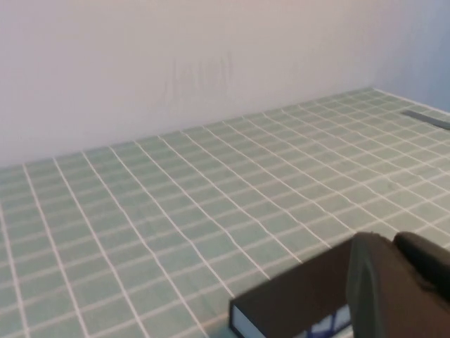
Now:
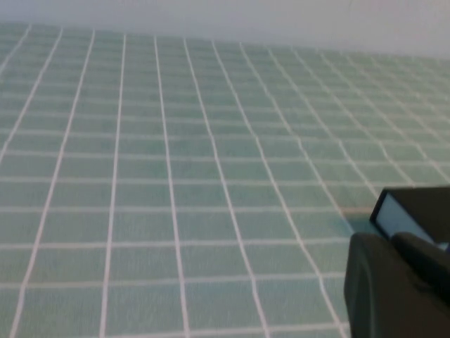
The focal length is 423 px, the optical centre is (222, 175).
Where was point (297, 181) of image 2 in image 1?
[159, 307]
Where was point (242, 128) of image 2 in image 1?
[100, 262]
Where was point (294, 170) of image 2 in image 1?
[156, 295]
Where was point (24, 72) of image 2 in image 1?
out of view
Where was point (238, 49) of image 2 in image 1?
[83, 161]
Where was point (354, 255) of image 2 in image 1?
on the gripper
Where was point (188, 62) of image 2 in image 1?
[33, 196]
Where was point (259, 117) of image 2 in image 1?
[114, 242]
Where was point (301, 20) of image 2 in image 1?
[135, 116]
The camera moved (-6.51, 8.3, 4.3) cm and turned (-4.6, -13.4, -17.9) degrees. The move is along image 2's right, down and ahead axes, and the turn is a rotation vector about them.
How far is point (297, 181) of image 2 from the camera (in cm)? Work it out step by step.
Match in image 1: (159, 307)
Lens distortion: small
With the camera's turn undone = (159, 307) rotated by (4.6, 13.4, 17.9) degrees = (226, 259)
Shift in y = 259 - 181 = 78 px
Pixels from centre = 259 - 175 = 84 px
Depth = (focal length * move down - pixels from centre * move ahead) / shift = (423 * 8.3 - 84 * 4.3) / 78 = (3510.9 - 361.2) / 78 = 3149.7 / 78 = 40.4 cm
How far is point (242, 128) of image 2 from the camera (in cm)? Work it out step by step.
Match in image 1: (100, 262)
Lens distortion: small
With the camera's turn undone = (100, 262) rotated by (4.6, 13.4, 17.9) degrees = (187, 200)
Shift in y = 200 - 128 = 72 px
Pixels from centre = 200 - 175 = 25 px
Depth = (focal length * move down - pixels from centre * move ahead) / shift = (423 * 8.3 - 25 * 4.3) / 72 = (3510.9 - 107.5) / 72 = 3403.4 / 72 = 47.3 cm
